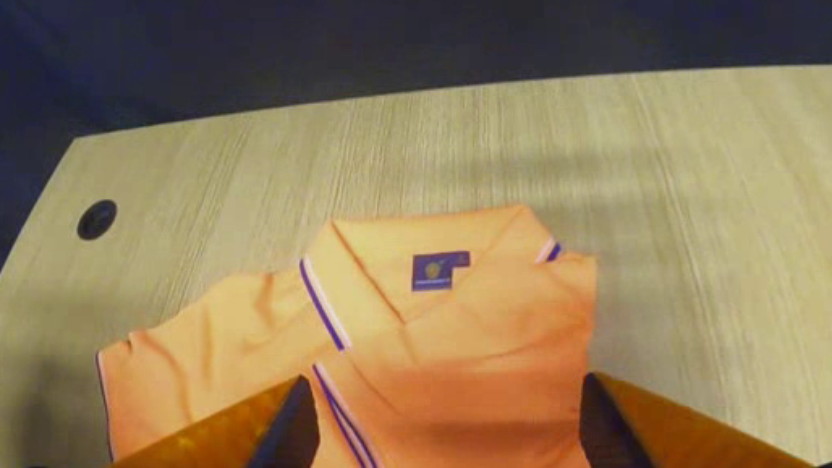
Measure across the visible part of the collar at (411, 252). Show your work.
Physical span ≈ 17.4 cm
Endpoints: (309, 298), (521, 204)
Span in pixels = sqrt((521 - 309)^2 + (298 - 204)^2) = 232 px
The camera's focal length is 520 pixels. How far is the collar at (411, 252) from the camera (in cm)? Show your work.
Depth = focal length * physical span / span in pixels = 520 * 17.4 / 232 = 39.0 cm
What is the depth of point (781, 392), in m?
0.247
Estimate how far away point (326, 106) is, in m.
0.531
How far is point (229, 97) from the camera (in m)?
0.525
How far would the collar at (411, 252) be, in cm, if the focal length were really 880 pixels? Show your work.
Depth = focal length * physical span / span in pixels = 880 * 17.4 / 232 = 66.0 cm
